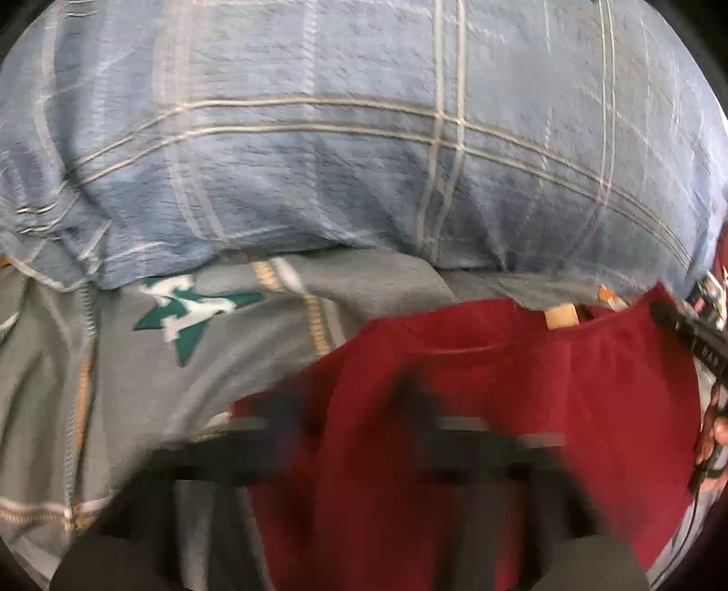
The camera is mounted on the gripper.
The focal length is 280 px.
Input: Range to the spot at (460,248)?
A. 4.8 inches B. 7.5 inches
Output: B
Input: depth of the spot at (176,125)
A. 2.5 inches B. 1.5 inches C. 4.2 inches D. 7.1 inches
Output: C
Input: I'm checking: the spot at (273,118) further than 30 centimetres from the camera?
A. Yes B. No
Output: B
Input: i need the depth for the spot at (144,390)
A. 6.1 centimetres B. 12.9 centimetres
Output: B
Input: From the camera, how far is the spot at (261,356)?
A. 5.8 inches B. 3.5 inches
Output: A
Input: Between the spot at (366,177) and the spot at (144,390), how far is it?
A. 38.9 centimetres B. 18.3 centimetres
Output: B
